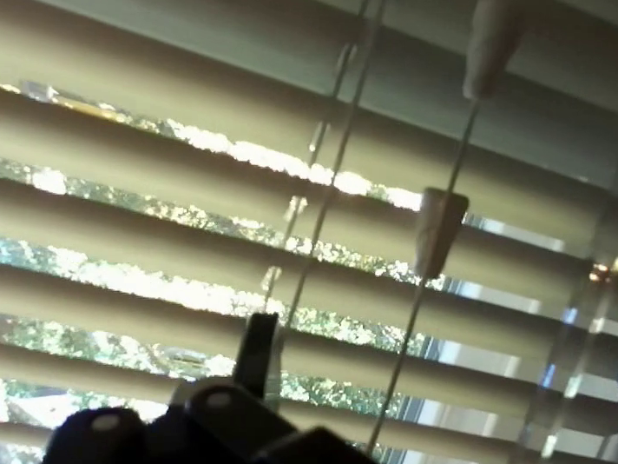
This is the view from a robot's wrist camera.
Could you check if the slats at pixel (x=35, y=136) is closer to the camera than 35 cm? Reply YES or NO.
YES.
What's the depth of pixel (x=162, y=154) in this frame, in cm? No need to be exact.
I'd estimate 16 cm.
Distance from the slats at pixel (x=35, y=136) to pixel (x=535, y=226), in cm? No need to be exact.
It comes to 14 cm.
